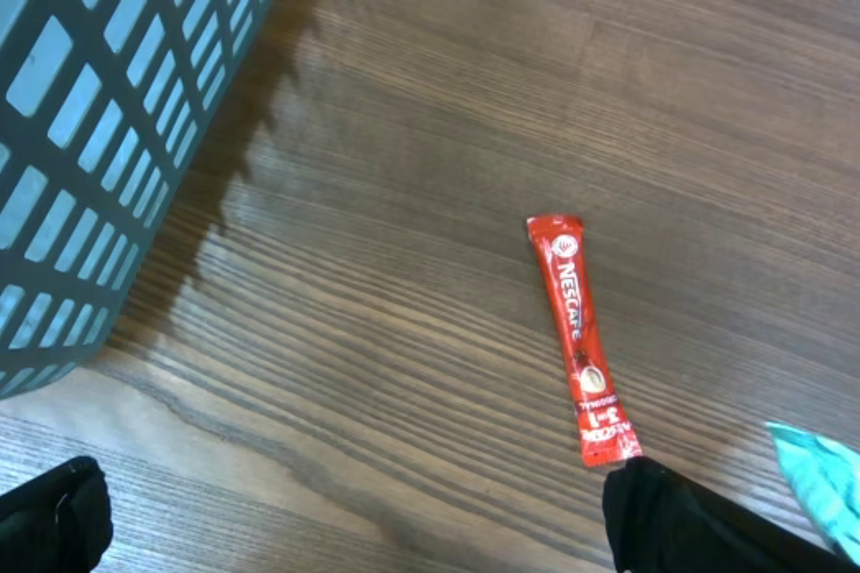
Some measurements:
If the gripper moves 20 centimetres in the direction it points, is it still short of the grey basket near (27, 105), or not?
No
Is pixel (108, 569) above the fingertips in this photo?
No.
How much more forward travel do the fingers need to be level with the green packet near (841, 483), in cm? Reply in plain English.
Only counting the approach direction, the green packet near (841, 483) is forward of the fingertip plane by 17.2 centimetres.
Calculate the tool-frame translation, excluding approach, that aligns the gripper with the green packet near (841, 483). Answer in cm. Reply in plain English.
The in-plane displacement from the gripper axis to the green packet near (841, 483) amounts to 29.4 centimetres right and 17.5 centimetres down.
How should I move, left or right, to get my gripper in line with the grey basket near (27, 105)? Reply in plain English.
Relative to my fingers, the grey basket near (27, 105) is on my left.
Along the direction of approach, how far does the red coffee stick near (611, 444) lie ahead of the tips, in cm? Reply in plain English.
In the pointing direction, the distance still to close between the jaws and the red coffee stick near (611, 444) is 17.4 centimetres.
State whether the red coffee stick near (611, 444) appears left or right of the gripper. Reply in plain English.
The lateral correction needed for the red coffee stick near (611, 444) is to the right.
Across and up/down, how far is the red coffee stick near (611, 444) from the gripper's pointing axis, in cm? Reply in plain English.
To center the red coffee stick near (611, 444) on the tool axis, the gripper moves 14.6 centimetres right and 14.5 centimetres down.
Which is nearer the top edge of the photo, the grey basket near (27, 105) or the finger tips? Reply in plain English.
The grey basket near (27, 105) is nearer the top of the photo than the finger tips.
